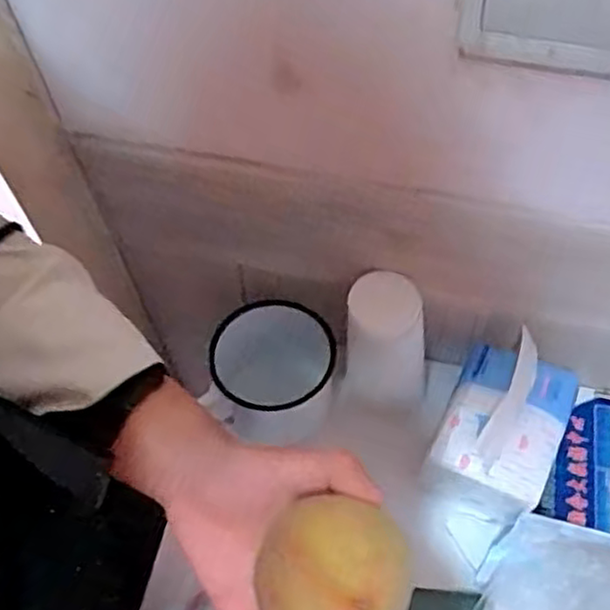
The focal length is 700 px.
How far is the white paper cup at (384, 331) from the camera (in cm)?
56.5
